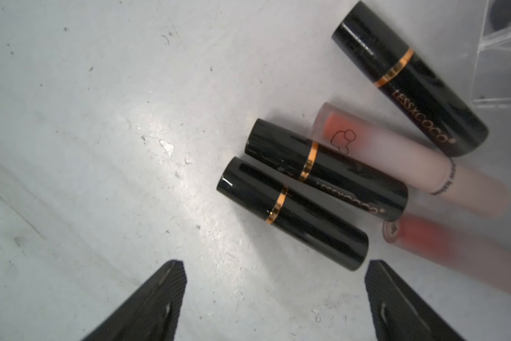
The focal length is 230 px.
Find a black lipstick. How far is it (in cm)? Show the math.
Location: (283, 149)
Endpoints: (249, 134), (405, 206)
Apparent size = sqrt((405 - 249)^2 + (206 - 134)^2) = 172 px
Physical size ≈ 7.9 cm
Distance = focal length * physical size / apparent size = 230 * 7.9 / 172 = 10.6 cm
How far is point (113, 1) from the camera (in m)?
0.12
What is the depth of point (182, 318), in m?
0.14
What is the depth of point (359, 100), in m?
0.12
